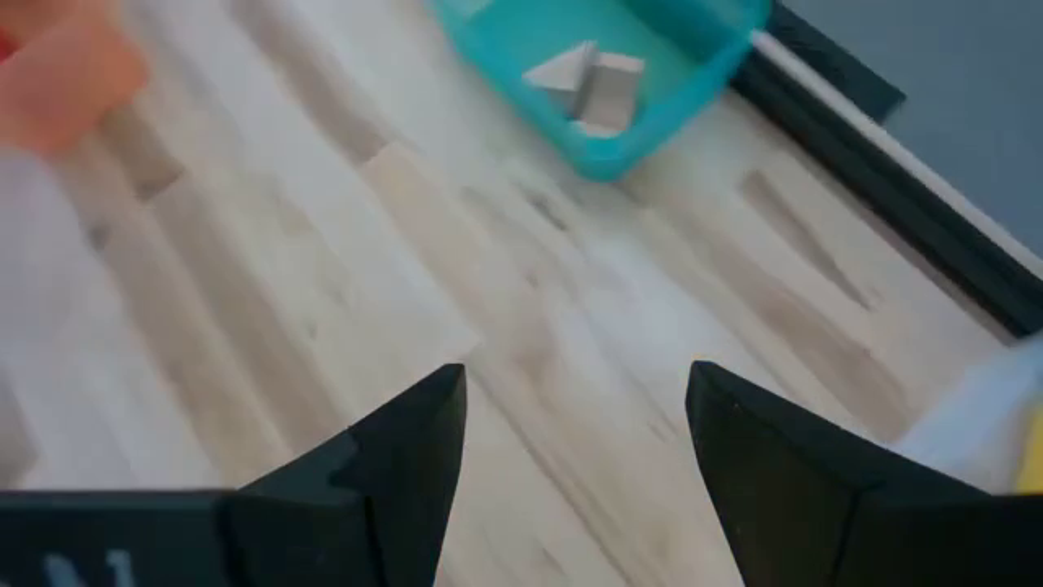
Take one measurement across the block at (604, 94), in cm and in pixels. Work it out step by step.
Actual size: about 3.3 cm
Opposite edges: (585, 90), (636, 102)
Apparent size = sqrt((636 - 585)^2 + (102 - 90)^2) = 52 px
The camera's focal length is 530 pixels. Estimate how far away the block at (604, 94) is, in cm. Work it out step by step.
Distance = focal length * actual size / apparent size = 530 * 3.3 / 52 = 33.6 cm
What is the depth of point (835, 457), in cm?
6.5
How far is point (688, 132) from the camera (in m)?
0.338
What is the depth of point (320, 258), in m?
0.343
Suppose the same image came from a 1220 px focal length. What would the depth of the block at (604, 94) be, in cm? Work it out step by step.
Distance = focal length * actual size / apparent size = 1220 * 3.3 / 52 = 77.4 cm
